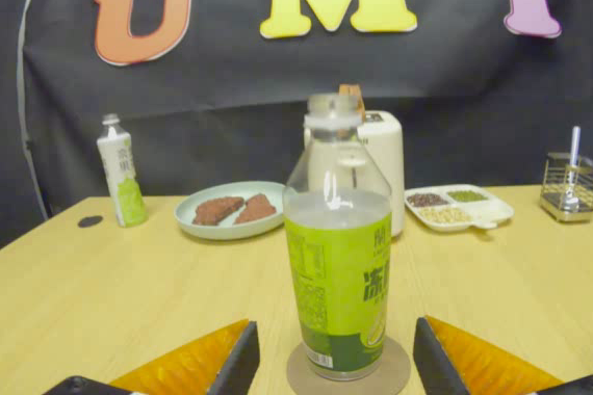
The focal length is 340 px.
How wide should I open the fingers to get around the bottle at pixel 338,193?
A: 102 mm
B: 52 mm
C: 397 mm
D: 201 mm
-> B
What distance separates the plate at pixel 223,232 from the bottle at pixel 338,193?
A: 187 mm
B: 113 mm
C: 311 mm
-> C
